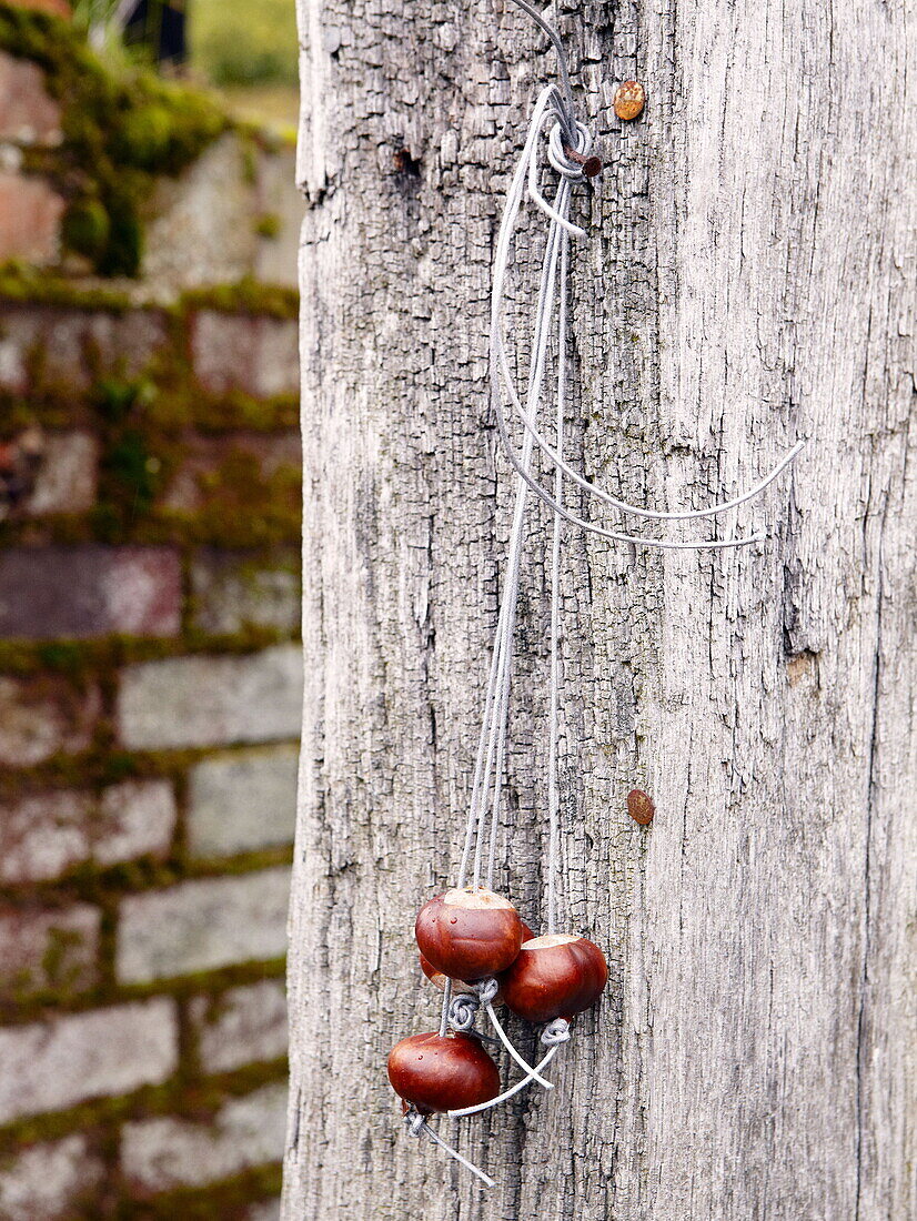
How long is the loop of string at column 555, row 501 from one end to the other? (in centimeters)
22.6
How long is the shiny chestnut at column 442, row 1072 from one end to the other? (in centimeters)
3.0
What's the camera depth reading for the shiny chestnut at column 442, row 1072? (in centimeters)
42.9
